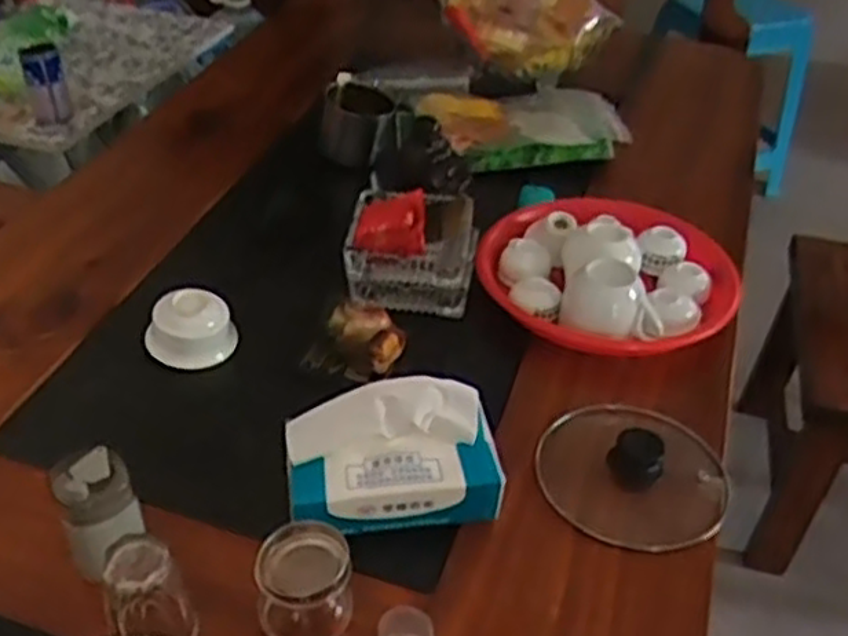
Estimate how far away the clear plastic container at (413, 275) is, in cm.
91.2
